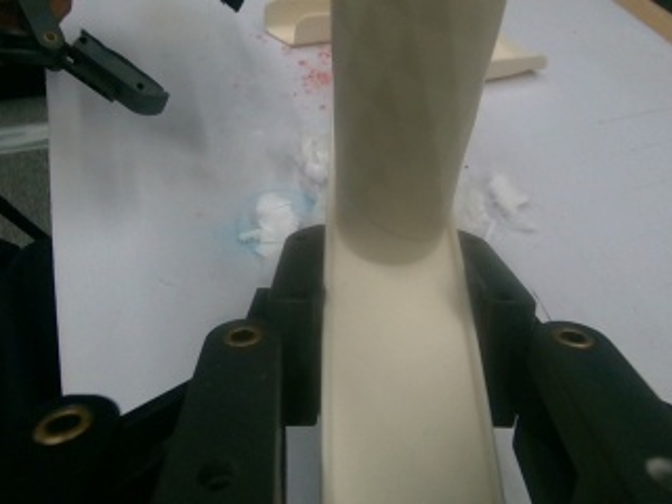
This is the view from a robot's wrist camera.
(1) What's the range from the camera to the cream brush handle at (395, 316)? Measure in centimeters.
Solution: Approximately 8.5 cm.
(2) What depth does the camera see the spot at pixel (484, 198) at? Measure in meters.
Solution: Its depth is about 0.258 m.
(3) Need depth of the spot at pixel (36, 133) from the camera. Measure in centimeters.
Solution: It's roughly 117.5 cm from the lens.
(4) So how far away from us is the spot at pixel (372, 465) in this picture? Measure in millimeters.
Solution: About 68 mm.
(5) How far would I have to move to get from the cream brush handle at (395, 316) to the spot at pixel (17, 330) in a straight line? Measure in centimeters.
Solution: 23.0 cm or so.
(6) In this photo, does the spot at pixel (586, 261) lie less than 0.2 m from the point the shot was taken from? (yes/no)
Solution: no
